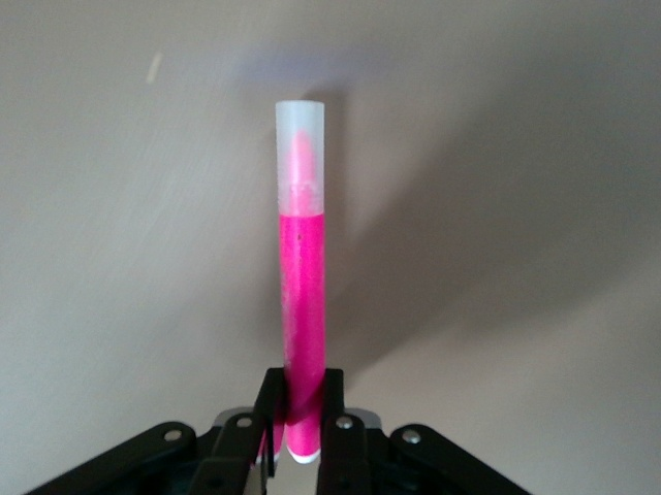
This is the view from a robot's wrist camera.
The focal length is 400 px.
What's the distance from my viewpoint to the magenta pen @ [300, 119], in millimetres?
123 millimetres
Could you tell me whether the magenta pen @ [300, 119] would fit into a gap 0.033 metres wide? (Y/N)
Y
